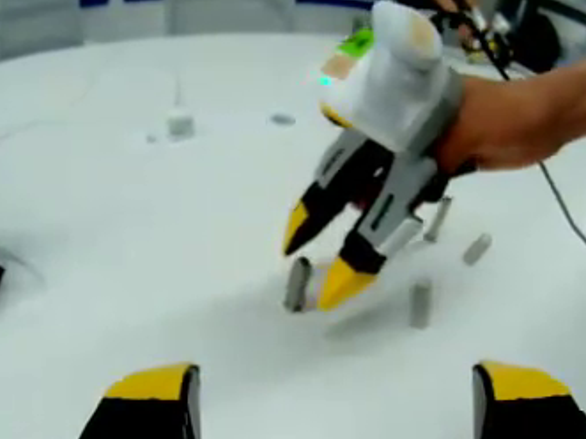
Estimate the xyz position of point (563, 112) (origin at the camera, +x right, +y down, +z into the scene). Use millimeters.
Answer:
(164, -64, 179)

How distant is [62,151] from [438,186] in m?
0.470

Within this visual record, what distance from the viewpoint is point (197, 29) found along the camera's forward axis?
97.5 centimetres

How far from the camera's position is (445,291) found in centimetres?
34.8

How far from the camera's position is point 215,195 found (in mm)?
418

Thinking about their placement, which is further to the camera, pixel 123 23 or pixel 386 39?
pixel 123 23

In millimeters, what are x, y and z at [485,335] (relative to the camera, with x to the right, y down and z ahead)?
(177, 112, 307)

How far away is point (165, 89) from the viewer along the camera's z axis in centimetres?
63.0

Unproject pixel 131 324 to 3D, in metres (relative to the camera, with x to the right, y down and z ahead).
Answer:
(-0.131, 0.086, 0.277)

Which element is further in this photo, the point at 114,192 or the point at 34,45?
the point at 34,45

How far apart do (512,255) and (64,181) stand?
55.0 centimetres

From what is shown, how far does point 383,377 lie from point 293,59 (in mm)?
792

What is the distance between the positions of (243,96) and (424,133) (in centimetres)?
50.0

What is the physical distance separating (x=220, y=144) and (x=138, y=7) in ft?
5.797

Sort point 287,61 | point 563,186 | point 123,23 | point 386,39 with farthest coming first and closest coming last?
point 123,23, point 287,61, point 563,186, point 386,39

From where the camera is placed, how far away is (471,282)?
0.361m

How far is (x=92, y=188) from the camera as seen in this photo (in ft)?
1.297

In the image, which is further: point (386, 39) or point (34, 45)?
point (34, 45)

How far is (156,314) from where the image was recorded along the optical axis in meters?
0.289

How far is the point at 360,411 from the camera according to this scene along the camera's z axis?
0.810ft

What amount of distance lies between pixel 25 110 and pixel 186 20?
1.958 feet

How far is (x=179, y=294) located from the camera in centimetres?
30.8

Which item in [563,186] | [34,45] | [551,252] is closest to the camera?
[551,252]
